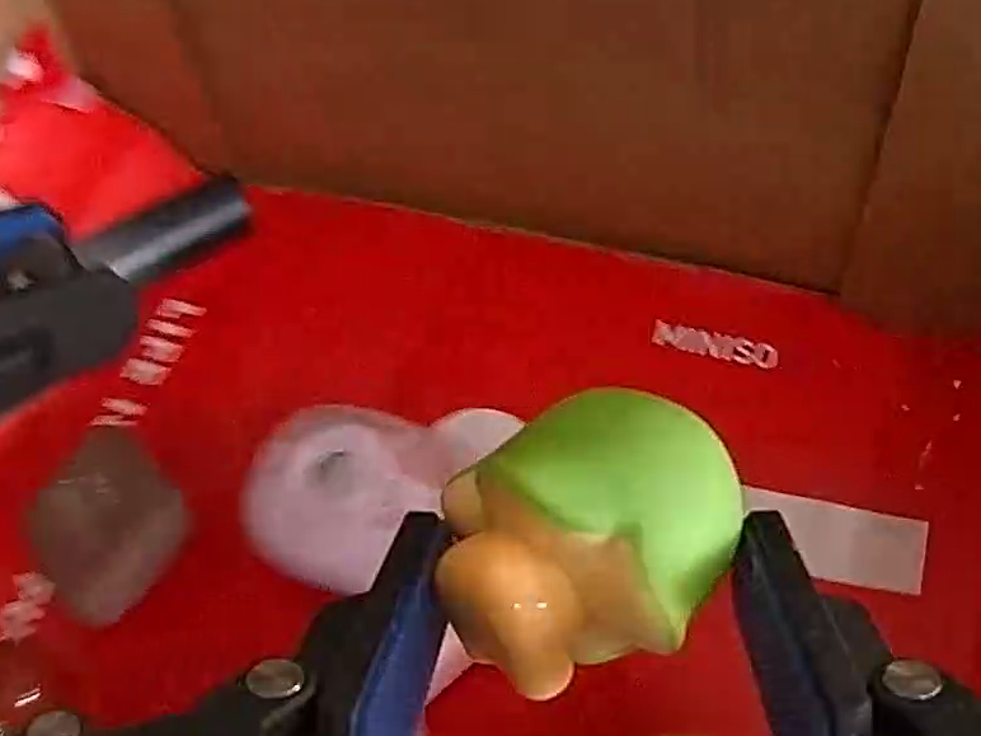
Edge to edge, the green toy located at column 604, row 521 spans 4.4 centimeters.
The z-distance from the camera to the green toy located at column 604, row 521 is 9.8 centimeters.
